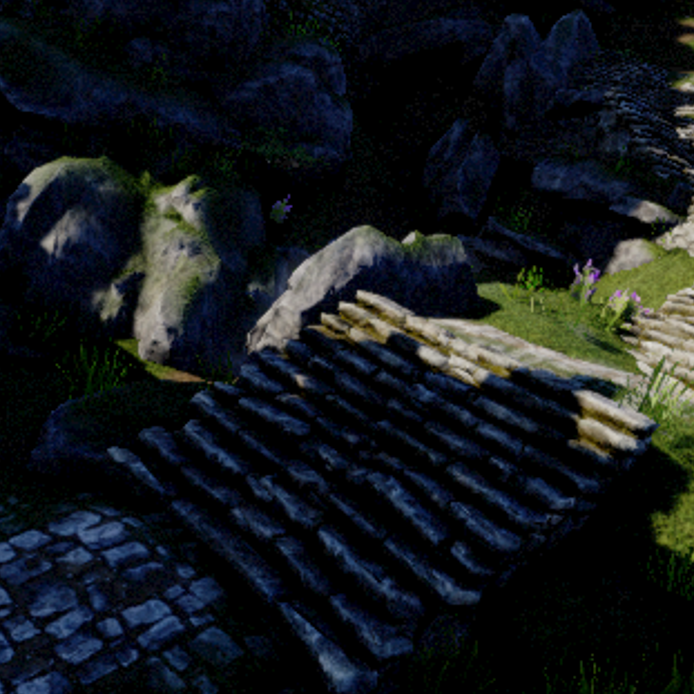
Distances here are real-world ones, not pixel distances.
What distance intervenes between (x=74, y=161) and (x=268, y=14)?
38.2 feet

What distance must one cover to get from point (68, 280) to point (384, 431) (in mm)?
6897

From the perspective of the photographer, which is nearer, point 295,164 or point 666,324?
point 666,324

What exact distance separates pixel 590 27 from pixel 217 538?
77.9 feet

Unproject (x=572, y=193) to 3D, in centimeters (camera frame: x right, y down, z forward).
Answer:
(535, -370, 1702)

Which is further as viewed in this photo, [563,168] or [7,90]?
[563,168]

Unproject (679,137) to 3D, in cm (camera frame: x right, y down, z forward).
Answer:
(845, -538, 1821)

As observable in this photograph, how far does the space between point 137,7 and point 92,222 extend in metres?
6.69

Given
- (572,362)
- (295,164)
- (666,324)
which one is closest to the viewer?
(572,362)

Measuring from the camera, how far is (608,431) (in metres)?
6.90

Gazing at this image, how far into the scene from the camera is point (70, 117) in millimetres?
13403

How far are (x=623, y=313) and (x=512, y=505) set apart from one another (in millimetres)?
6959

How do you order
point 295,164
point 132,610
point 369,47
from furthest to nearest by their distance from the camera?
point 369,47
point 295,164
point 132,610

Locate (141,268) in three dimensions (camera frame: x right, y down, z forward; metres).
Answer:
(-3.64, -1.40, 12.48)

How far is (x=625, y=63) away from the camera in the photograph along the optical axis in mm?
22646

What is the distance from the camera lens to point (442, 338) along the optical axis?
859cm

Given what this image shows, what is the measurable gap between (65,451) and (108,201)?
21.3 ft

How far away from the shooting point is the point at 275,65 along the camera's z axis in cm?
1733

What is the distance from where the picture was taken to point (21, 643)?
4906mm

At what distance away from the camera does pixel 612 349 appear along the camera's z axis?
10906 millimetres

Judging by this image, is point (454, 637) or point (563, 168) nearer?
point (454, 637)

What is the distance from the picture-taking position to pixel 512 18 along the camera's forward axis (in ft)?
73.2

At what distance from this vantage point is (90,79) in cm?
1380
